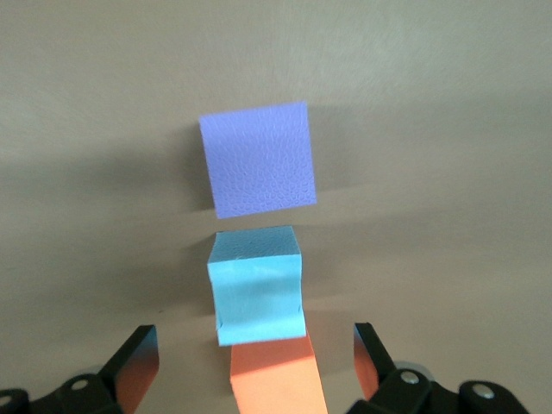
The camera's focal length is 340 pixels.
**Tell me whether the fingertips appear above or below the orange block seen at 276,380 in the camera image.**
In the camera image, the fingertips are above the orange block seen at 276,380.

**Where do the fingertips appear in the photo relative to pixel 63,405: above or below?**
The fingertips appear above pixel 63,405 in the photo.

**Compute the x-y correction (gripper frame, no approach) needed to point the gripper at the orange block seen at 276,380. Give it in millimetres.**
The in-plane displacement from the gripper axis to the orange block seen at 276,380 amounts to 10 millimetres right and 67 millimetres down.

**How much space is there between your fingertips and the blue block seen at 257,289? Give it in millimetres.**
Something like 35 millimetres.

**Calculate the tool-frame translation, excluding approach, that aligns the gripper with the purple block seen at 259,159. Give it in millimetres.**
It's 1 millimetre to the right and 83 millimetres up.

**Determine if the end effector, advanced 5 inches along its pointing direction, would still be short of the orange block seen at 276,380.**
no

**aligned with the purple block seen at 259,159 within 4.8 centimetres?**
no

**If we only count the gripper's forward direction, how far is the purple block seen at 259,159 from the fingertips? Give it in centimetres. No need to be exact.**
3 centimetres from the fingertips.

